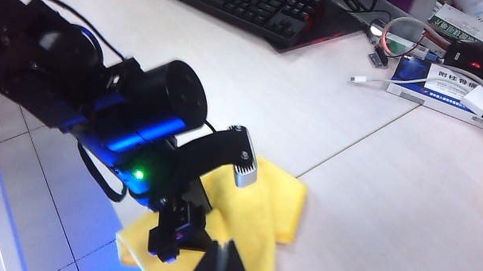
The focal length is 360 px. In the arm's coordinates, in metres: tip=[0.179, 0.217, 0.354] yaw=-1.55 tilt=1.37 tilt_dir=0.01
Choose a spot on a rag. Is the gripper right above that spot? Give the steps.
Rag: pixel (274, 209)
Where the gripper would land: below the picture
Gap right in the picture ≈ 0.051 m
Gap up in the picture ≈ 0.197 m
Picture right, in the arm's axes = (cos(yaw), sin(yaw)) = (cos(-1.55), sin(-1.55)) = (0.021, -1.000)
Picture up, in the arm's axes = (-sin(yaw), cos(yaw)) = (1.000, 0.021)
Move = gap right × picture right + gap up × picture up = 0.051 × (0.021, -1.000) + 0.197 × (1.000, 0.021) = (0.198, -0.047) m
Target = tip + move = (0.179, 0.217) + (0.198, -0.047) = (0.377, 0.170) m
Distance to move = √(0.198² + (-0.047)²) = 0.204 m
Lined up (within 0.02 m)? 0.204 ≥ 0.02, so no
